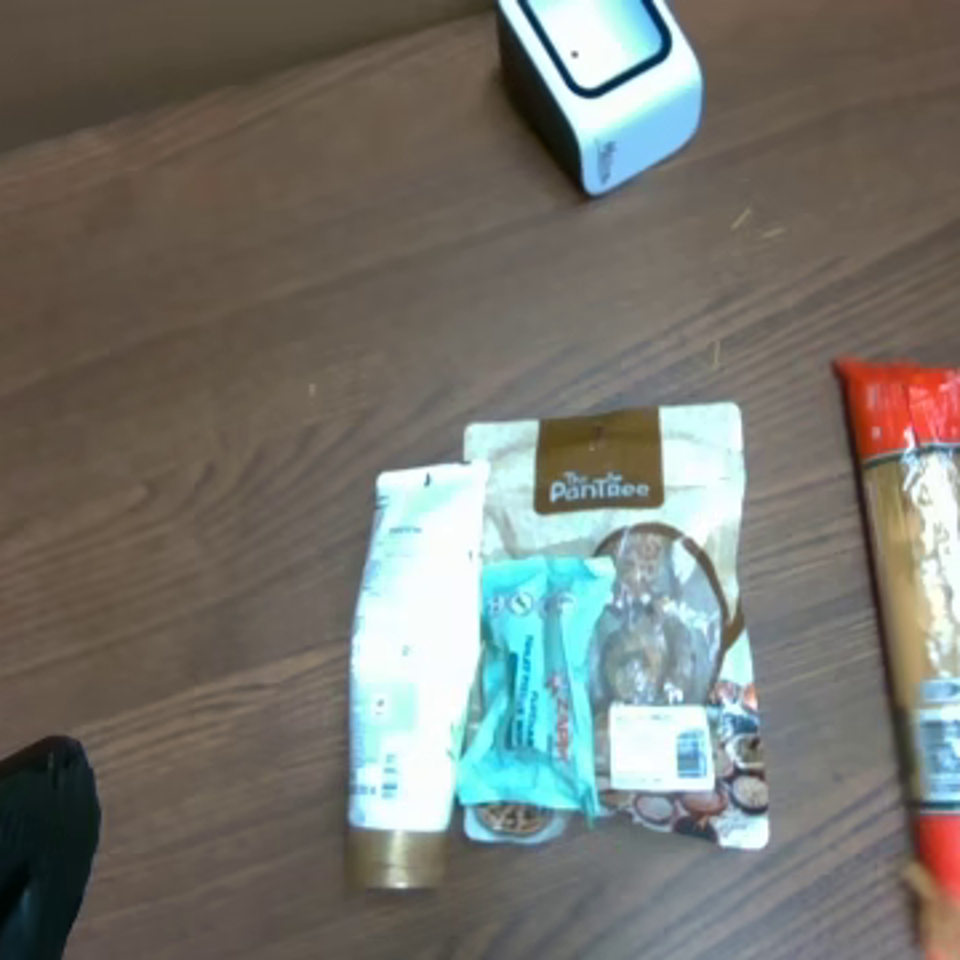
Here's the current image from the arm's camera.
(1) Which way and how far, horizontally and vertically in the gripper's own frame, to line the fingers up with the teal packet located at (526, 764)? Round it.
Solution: You'd move 1 centimeter to the left and 24 centimeters down.
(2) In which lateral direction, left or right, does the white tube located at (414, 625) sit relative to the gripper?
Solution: Left!
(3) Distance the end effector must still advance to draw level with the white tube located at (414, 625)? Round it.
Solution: Something like 30 centimeters.
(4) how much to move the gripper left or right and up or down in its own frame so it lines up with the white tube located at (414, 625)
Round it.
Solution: In the gripper's own frame, pointing the fingers straight at the white tube located at (414, 625) calls for a shift of 6 centimeters left and 19 centimeters down.
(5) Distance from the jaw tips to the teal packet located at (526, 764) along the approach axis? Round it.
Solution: 25 centimeters along the approach axis.
